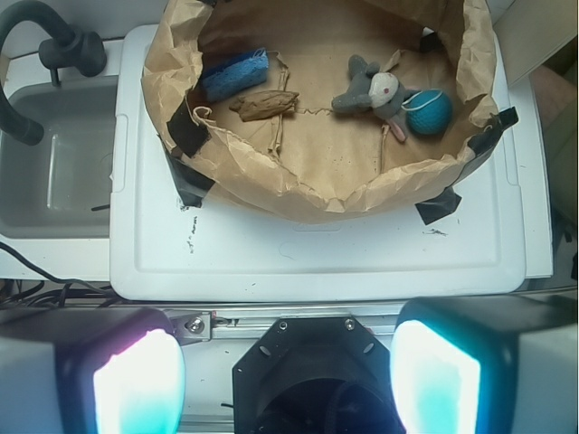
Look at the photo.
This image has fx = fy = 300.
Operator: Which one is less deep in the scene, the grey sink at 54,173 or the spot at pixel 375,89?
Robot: the spot at pixel 375,89
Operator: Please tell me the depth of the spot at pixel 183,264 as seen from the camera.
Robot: 291 millimetres
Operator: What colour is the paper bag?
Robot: Brown
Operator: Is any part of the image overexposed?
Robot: Yes, near the bottom corners
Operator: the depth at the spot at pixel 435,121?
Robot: 262 millimetres
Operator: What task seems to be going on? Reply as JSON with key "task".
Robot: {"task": "picking items out of or placing them into a paper bag"}
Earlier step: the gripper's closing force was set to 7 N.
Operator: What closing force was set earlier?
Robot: 7 N
